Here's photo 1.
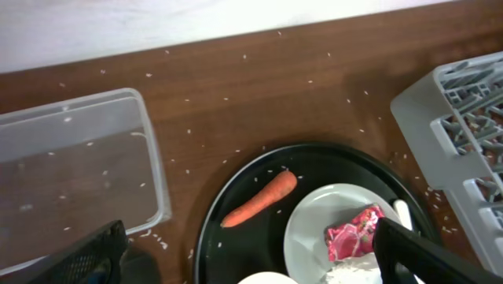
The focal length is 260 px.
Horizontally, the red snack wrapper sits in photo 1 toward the right.
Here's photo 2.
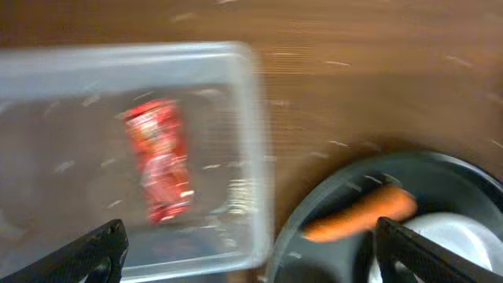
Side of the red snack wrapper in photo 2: left.
